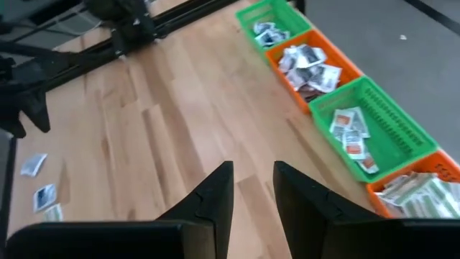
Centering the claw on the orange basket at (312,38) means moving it 15 cm right and 6 cm up.
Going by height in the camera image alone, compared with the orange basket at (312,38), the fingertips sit lower.
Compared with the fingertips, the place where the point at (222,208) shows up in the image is lower.
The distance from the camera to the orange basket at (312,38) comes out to 47 cm.
